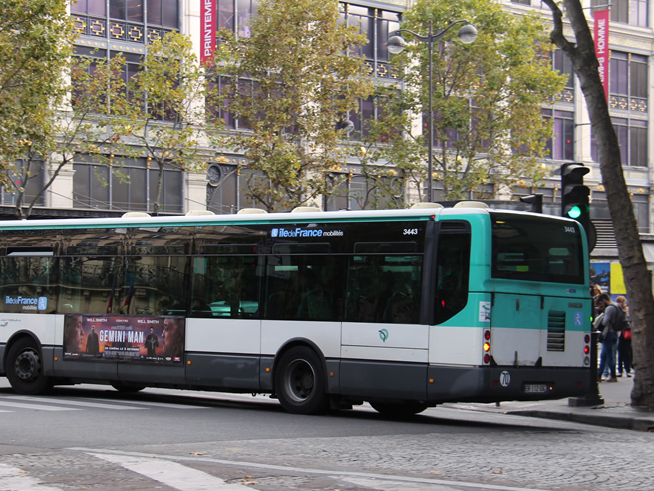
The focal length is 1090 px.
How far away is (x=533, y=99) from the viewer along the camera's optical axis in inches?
1685

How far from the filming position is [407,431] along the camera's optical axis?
13111 millimetres

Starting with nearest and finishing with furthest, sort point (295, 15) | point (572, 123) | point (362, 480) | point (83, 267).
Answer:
point (362, 480)
point (83, 267)
point (295, 15)
point (572, 123)

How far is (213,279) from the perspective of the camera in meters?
16.3

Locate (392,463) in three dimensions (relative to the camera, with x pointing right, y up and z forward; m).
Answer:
(0.60, -2.01, 9.97)

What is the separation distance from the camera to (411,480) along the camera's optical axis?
29.2 ft

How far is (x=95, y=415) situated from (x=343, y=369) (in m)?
3.38

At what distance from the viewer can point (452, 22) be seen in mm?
40106

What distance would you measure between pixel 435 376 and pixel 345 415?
196 centimetres

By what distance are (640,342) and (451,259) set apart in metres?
3.56

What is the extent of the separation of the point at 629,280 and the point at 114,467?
8.88 meters

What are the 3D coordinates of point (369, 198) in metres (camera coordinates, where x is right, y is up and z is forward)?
(1.87, 2.09, 48.07)

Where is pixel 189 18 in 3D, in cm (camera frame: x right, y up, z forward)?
(-539, 891, 4286)

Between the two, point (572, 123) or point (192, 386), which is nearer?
point (192, 386)

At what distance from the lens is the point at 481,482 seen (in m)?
8.85

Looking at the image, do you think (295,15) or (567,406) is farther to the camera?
(295,15)

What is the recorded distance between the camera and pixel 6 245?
18.8 meters

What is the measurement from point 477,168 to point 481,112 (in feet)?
7.38

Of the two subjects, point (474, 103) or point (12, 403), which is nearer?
point (12, 403)

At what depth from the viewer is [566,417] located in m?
15.2

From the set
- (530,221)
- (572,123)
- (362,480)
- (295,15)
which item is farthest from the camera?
(572,123)

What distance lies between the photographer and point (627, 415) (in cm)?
1452

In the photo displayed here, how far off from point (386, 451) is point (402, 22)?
3526cm
